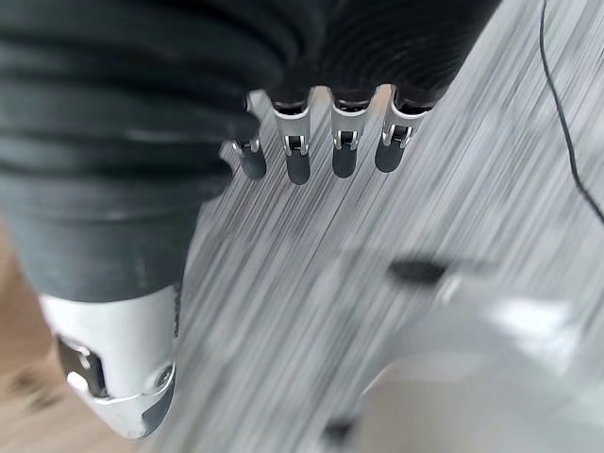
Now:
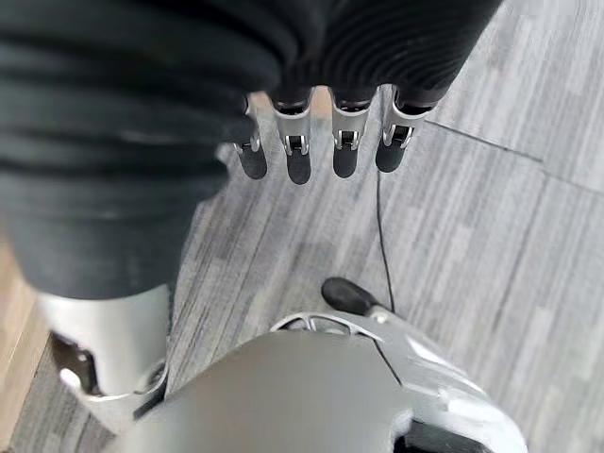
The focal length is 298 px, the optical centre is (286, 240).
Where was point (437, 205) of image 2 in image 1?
[523, 206]
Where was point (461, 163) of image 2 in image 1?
[556, 163]
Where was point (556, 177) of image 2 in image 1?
out of view
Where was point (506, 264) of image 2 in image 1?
[598, 278]
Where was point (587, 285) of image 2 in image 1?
out of view
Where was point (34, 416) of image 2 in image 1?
hidden
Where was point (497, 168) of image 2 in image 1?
[599, 172]
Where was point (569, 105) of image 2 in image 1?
out of view
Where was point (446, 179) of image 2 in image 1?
[537, 179]
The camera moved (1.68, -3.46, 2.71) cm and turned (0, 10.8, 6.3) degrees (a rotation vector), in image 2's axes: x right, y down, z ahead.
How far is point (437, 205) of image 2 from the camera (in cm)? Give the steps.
Same point in image 1: (523, 206)
Lens distortion: small
Without the rotation = (523, 206) rotated by (0, -10.8, -6.3) degrees = (438, 190)
Parallax in y = 190 - 205 = -15 px
Pixels from centre = 190 - 240 = -50 px
Depth = (focal length · move down - pixels from centre · move ahead) / parallax = (298 · (-3.46) - (-50) · 2.71) / (-15) = (-1031.08 - (-135.5)) / (-15) = -895.58 / (-15) = 59.7 cm
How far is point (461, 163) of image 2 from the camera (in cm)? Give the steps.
Same point in image 1: (556, 163)
Lens distortion: small
Without the rotation = (556, 163) rotated by (0, -10.8, -6.3) degrees = (460, 150)
Parallax in y = 150 - 163 = -13 px
Pixels from centre = 150 - 240 = -90 px
Depth = (focal length · move down - pixels from centre · move ahead) / parallax = (298 · (-3.46) - (-90) · 2.71) / (-13) = (-1031.08 - (-243.9)) / (-13) = -787.18 / (-13) = 60.6 cm
